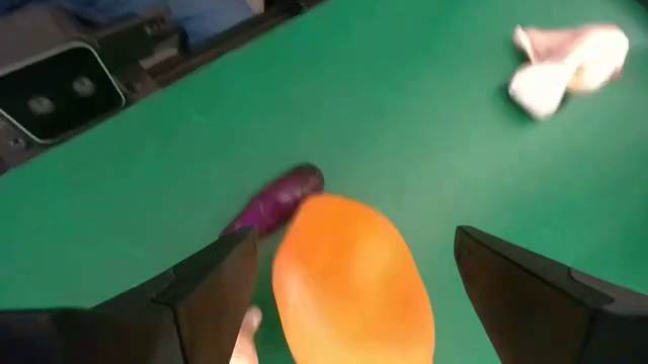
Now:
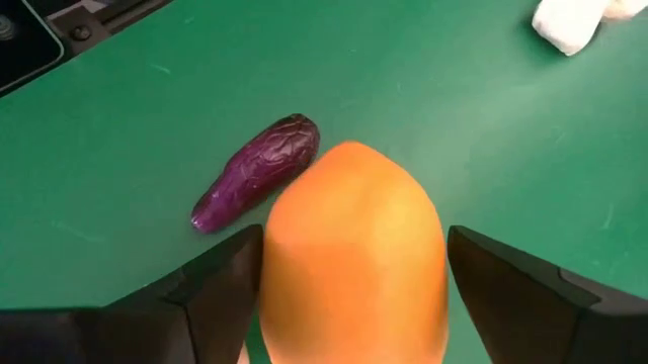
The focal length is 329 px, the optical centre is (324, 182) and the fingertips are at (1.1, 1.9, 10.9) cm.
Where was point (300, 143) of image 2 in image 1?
[308, 188]
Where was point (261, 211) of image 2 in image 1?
[274, 240]
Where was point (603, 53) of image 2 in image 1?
[568, 118]
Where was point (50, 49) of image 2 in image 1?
[114, 98]
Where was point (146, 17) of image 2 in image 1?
[188, 74]
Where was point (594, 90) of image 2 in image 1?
[560, 149]
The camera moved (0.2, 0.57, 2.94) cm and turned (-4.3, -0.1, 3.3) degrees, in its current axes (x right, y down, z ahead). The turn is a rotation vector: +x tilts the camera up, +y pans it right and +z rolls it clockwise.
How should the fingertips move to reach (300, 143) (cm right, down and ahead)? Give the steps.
In image 1: (308, 188)
Lens distortion: small
With the camera's turn undone = (308, 188) rotated by (4.3, 0.1, -3.3) degrees = (308, 164)
Parallax in y = 164 - 143 = 21 px
Pixels from centre = 164 - 182 = -18 px
Depth = (focal length * move down - pixels from centre * move ahead) / parallax = (329 * 0.57 - (-18) * 2.94) / 21 = (187.53 - (-52.92)) / 21 = 240.45 / 21 = 11.4 cm
Right of the camera = (x - centre x) * depth / focal length = (300 - 324) * 11.4 / 329 = -0.8 cm
Down from the camera = (y - centre y) * depth / focal length = (143 - 182) * 11.4 / 329 = -1.4 cm
Offset = (right, down, depth) - fingertips = (-0.8, -1.4, 11.4) - (1.1, 1.9, 10.9) = (-1.9, -3.3, 0.5) cm
Between the fingers? no
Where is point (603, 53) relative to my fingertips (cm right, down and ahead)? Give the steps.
In image 1: (568, 118)
Lens distortion: small
With the camera's turn undone = (568, 118) rotated by (4.3, 0.1, -3.3) degrees = (569, 77)
Parallax in x = 569 - 603 = -34 px
Pixels from centre = 569 - 324 = 245 px
Depth = (focal length * move right - pixels from centre * move ahead) / parallax = (329 * 0.2 - 245 * 2.94) / (-34) = (65.8 - 720.3) / (-34) = -654.5 / (-34) = 19.2 cm
Right of the camera: about 16.5 cm
Down from the camera: about -7.7 cm
Offset = (right, down, depth) - fingertips = (16.5, -7.7, 19.2) - (1.1, 1.9, 10.9) = (15.4, -9.6, 8.3) cm
Between the fingers? no
